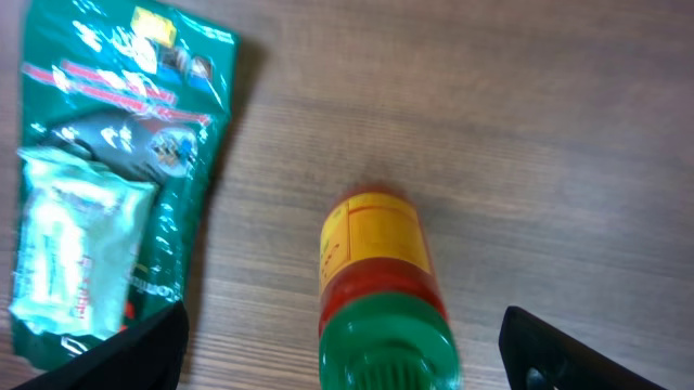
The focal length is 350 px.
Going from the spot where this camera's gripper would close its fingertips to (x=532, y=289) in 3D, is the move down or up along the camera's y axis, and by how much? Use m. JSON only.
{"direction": "down", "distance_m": 0.035}

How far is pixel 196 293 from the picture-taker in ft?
0.872

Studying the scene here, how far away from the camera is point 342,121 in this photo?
234mm

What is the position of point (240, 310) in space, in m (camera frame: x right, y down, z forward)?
(-0.079, 0.089, 0.267)

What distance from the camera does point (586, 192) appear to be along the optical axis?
237mm

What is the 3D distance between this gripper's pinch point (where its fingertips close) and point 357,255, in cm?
3.8

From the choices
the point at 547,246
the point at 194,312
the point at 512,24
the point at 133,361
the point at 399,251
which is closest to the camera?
the point at 133,361

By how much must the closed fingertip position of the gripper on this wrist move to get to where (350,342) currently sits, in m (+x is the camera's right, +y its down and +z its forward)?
(0.002, 0.007, 0.003)

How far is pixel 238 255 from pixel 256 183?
5.6cm

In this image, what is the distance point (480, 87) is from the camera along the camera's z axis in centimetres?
22.6

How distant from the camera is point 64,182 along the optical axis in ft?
0.683

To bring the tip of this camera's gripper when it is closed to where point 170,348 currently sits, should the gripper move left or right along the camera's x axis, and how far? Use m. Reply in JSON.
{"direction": "left", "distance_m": 0.042}

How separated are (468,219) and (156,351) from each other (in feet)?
0.691

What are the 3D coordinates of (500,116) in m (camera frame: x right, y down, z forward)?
(0.103, -0.051, 0.229)

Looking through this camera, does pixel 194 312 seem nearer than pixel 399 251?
No

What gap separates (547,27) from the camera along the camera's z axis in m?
0.217

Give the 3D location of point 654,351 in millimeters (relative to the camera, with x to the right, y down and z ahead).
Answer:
(231, 117, 259)

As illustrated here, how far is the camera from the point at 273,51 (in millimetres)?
227

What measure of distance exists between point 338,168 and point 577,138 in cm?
15.9

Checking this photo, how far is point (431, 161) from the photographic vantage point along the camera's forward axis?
23.7 centimetres

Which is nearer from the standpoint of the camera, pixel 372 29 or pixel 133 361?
pixel 133 361

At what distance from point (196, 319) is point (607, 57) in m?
0.338

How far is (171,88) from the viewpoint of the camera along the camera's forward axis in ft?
0.703

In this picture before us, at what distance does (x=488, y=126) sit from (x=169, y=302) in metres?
0.253

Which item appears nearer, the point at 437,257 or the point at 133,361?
the point at 133,361

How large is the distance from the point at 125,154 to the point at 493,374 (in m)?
0.309

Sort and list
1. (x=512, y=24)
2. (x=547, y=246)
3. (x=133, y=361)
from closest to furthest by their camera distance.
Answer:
(x=133, y=361) < (x=512, y=24) < (x=547, y=246)
